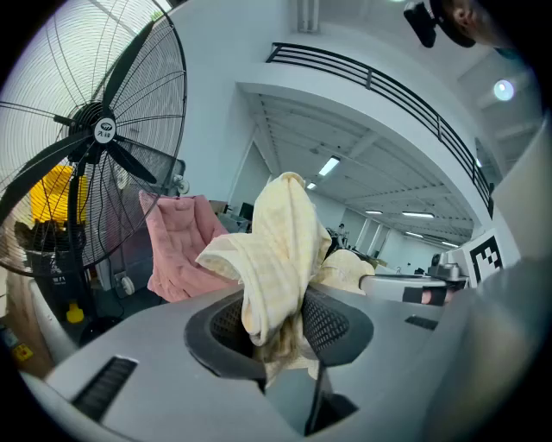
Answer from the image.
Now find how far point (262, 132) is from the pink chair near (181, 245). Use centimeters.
294.0 cm
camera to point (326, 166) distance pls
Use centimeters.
Depth: 289.1 cm.
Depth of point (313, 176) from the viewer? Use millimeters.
It's roughly 4799 mm from the lens.
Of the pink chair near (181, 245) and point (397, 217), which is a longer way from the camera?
The more distant is point (397, 217).
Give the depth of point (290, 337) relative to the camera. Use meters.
Estimated at 0.085 m.
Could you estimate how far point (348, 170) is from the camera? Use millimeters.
It's about 3247 mm away.
